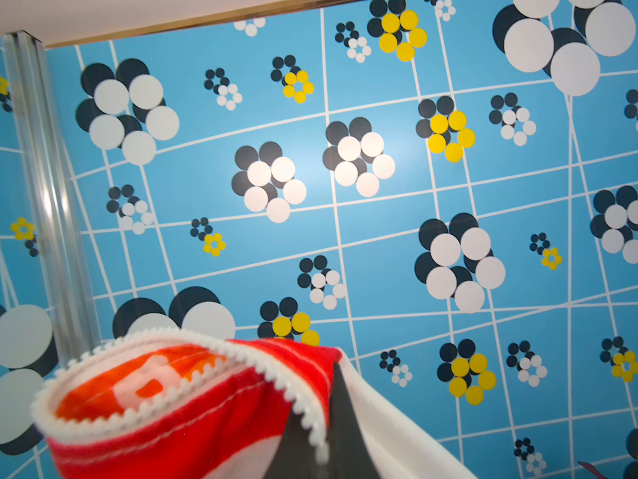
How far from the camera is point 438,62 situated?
18.43 inches

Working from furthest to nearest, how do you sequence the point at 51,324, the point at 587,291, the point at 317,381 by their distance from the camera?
the point at 587,291, the point at 51,324, the point at 317,381

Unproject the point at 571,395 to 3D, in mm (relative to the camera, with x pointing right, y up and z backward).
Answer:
(461, -268, -506)

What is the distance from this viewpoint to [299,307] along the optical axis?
0.48 meters

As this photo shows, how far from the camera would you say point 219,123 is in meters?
0.45

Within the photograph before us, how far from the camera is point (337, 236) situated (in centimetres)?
47.5

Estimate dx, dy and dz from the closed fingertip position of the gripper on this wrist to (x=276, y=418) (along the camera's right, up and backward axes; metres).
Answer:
(-0.015, -0.018, -0.008)

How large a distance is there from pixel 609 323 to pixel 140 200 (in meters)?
0.86

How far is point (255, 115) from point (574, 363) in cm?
71.2

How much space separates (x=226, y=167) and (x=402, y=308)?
1.277 feet

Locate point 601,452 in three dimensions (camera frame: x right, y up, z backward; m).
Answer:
(0.516, -0.365, -0.513)

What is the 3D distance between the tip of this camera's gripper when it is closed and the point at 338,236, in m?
0.38

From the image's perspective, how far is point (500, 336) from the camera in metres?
0.50

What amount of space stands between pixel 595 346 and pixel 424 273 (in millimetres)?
339

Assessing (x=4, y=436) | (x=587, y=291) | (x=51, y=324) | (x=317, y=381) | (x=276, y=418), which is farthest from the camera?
(x=587, y=291)

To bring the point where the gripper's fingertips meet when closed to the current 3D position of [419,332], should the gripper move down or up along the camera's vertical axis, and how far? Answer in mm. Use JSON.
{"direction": "down", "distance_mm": 110}

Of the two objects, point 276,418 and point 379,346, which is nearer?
point 276,418

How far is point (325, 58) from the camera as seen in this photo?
0.46m

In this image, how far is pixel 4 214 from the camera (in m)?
0.36

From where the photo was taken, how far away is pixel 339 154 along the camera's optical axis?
46.6cm

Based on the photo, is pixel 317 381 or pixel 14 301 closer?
pixel 317 381

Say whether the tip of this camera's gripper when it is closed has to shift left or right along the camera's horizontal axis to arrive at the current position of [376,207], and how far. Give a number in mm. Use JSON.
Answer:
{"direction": "right", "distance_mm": 103}

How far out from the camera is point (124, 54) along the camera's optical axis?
43.2cm

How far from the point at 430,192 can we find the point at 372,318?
23.4 cm

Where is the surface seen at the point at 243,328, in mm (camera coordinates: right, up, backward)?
(-131, -143, -474)

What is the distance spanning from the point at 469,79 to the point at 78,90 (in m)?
0.68

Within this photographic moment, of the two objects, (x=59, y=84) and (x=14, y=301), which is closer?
(x=14, y=301)
